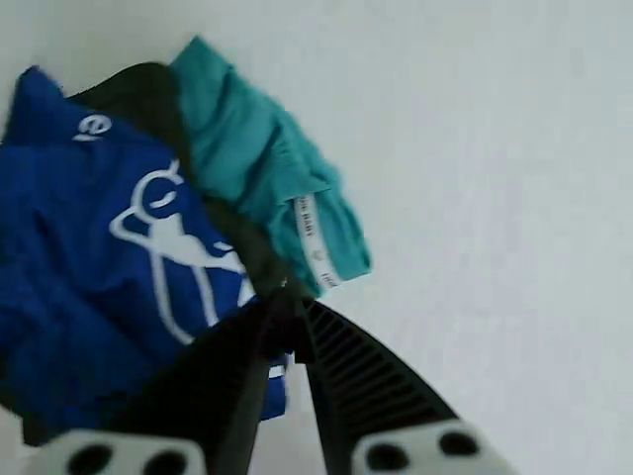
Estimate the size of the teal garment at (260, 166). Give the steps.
True span ≈ 13.6 cm
Opposite edges: (180, 93), (369, 266)
Span in pixels = √((369 − 180)² + (266 − 93)²) = 256 px
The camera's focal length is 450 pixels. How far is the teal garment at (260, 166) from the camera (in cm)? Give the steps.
Distance from the camera = focal length × true span / span in pixels = 450 × 13.6 / 256 = 23.9 cm
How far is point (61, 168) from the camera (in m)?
0.212
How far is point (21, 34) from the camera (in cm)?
24.8
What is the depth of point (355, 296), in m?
0.252
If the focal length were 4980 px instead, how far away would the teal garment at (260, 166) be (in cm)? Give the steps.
Distance from the camera = focal length × true span / span in pixels = 4980 × 13.6 / 256 = 264.6 cm
